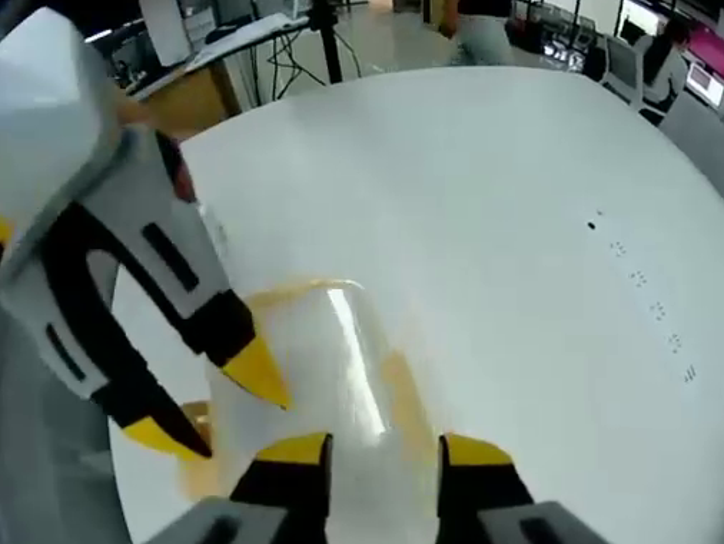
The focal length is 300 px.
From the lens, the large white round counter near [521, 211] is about 0.289 metres away.
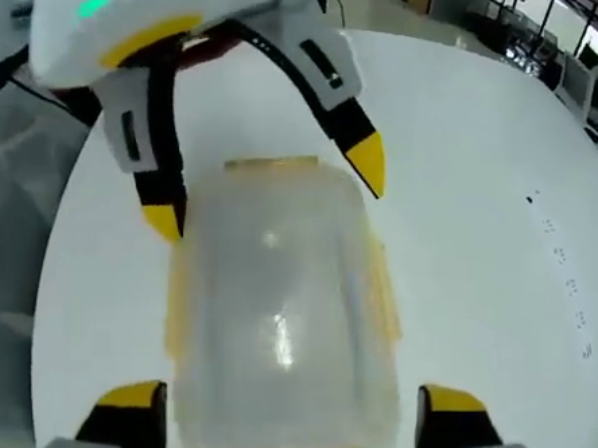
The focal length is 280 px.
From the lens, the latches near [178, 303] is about 0.201 metres away.
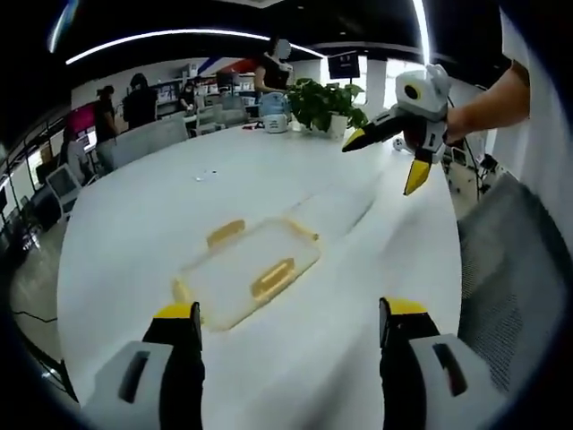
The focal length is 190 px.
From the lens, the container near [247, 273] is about 0.221 metres away.
